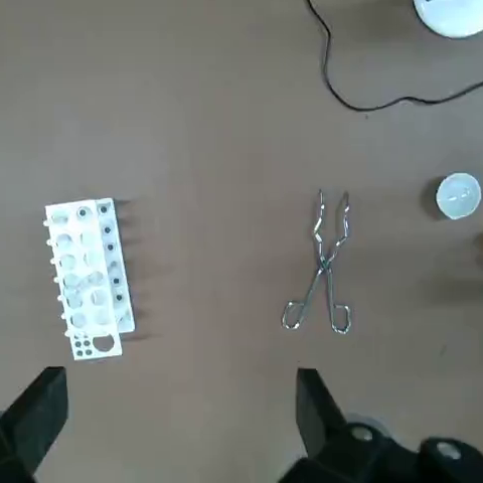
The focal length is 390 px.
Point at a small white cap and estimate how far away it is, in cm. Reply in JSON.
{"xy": [459, 195], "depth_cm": 58.0}
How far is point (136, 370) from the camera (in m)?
0.661
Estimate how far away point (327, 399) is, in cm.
11.4
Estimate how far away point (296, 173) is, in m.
0.603
